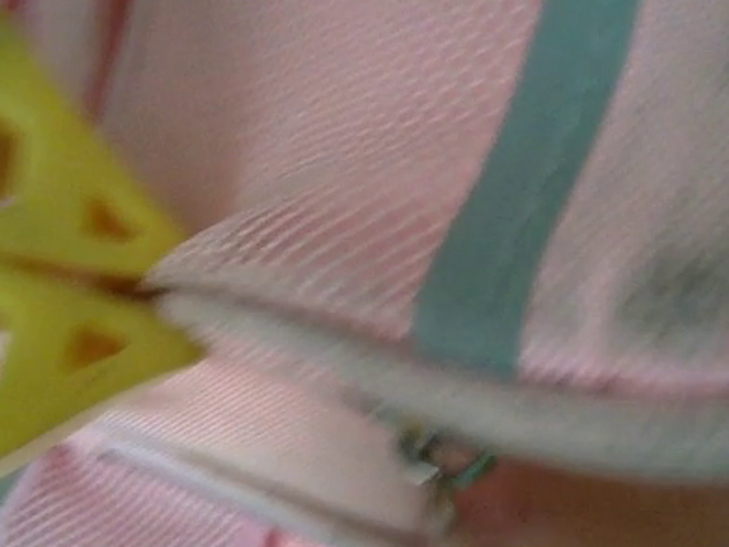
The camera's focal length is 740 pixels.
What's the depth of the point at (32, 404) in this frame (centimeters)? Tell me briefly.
The point at (32, 404) sits about 7.4 cm away.
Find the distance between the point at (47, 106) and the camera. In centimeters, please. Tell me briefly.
It's about 8.0 cm away.
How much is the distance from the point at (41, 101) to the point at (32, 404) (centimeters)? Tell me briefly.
3.2 cm
